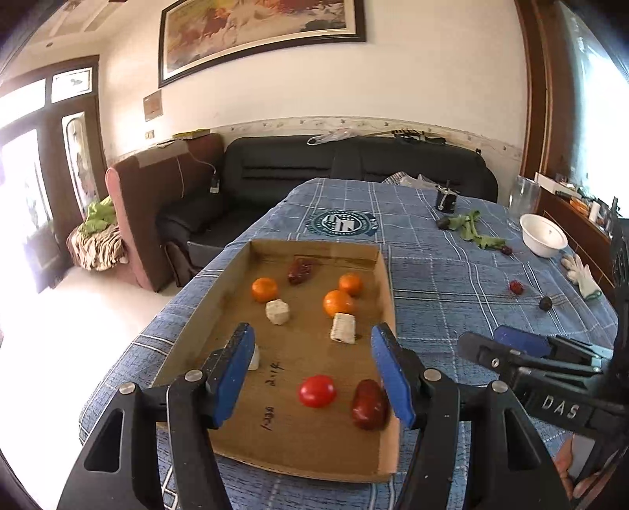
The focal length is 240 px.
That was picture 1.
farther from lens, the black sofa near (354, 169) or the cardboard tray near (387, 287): The black sofa
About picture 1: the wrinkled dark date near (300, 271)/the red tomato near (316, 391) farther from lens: The wrinkled dark date
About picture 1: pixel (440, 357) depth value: 0.228 metres
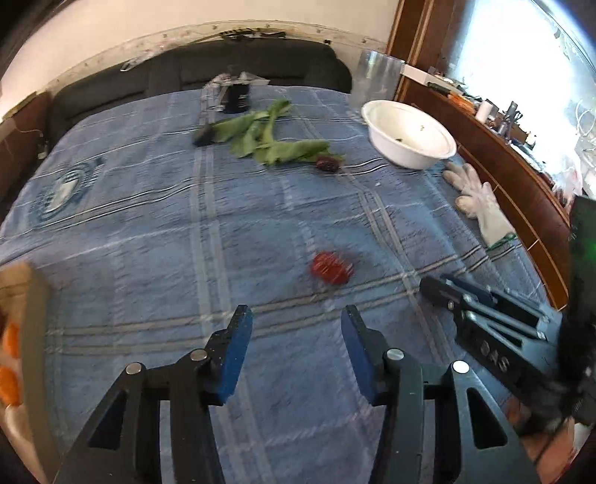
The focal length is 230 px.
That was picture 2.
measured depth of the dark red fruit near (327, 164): 0.242 metres
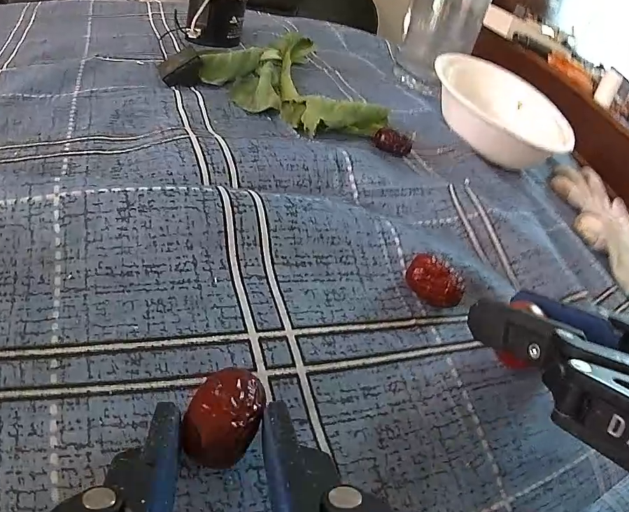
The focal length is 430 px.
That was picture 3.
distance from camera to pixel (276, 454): 0.088 metres
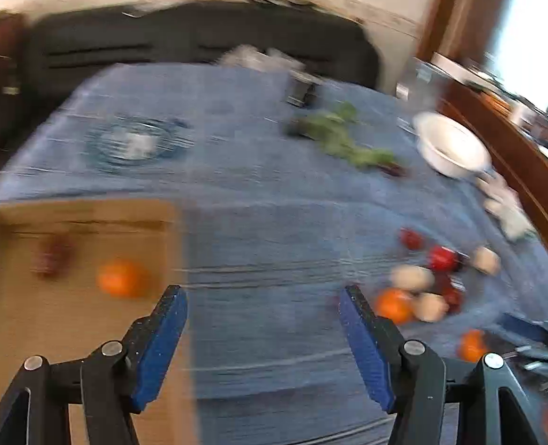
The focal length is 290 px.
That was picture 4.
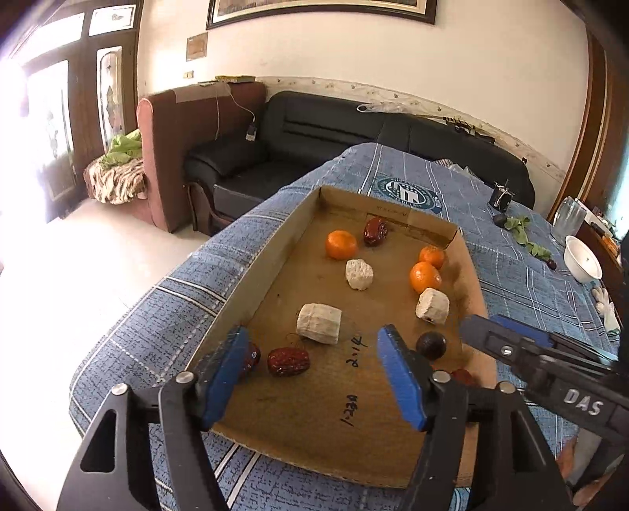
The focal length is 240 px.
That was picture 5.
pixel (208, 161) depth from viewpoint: 1.146 metres
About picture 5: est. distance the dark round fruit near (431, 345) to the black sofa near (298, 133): 1.524 metres
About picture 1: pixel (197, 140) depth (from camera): 1.420 metres
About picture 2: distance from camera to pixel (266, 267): 0.166 metres
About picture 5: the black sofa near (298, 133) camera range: 1.383 metres
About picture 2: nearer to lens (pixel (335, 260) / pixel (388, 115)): Pixel (335, 260)
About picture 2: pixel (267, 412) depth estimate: 0.110 metres
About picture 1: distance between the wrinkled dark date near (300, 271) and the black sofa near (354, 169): 1.189 metres
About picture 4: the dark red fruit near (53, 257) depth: 0.189 metres
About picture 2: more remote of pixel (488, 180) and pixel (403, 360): Pixel (488, 180)
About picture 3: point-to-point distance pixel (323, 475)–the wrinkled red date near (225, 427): 0.034 metres
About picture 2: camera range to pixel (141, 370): 0.061 metres
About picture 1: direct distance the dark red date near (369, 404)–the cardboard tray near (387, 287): 0.147 metres
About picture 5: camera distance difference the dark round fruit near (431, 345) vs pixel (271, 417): 0.035 metres
